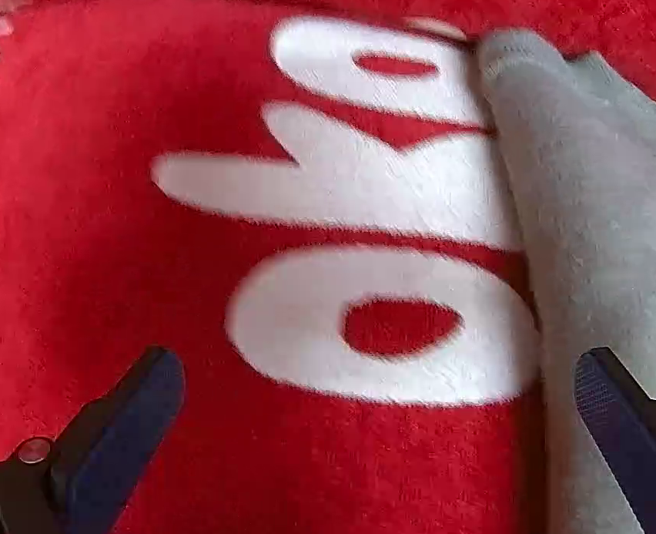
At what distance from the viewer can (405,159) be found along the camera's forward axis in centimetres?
20.6

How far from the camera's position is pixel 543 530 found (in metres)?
0.147

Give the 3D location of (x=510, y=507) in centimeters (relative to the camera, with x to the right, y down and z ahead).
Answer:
(6.4, 9.0, 15.0)

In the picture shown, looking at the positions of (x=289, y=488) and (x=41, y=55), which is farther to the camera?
(x=41, y=55)

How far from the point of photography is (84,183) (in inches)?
7.02

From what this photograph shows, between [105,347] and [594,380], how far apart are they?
0.501ft

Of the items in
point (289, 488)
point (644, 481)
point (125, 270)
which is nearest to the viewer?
point (644, 481)

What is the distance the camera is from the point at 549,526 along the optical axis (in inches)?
5.49

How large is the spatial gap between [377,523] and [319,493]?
0.022 metres

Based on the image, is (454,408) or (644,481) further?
(454,408)

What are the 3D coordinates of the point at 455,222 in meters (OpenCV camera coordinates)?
(0.054, -0.019, 0.196)

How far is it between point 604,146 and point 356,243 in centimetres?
11.9

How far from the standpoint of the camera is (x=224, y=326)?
16.4cm

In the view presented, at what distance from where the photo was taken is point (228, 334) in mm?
164

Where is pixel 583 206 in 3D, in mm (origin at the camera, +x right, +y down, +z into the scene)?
(101, -22, 168)

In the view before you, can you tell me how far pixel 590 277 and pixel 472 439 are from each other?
2.93 inches

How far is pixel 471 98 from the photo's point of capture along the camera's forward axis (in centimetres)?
22.7

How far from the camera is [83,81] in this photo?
19.8 cm

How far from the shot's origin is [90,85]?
0.197 meters

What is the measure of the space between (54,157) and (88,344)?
8.6cm

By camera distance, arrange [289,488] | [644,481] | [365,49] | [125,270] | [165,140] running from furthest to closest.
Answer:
[365,49] → [165,140] → [125,270] → [289,488] → [644,481]

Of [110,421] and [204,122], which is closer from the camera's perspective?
[110,421]

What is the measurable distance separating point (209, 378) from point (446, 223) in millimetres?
114
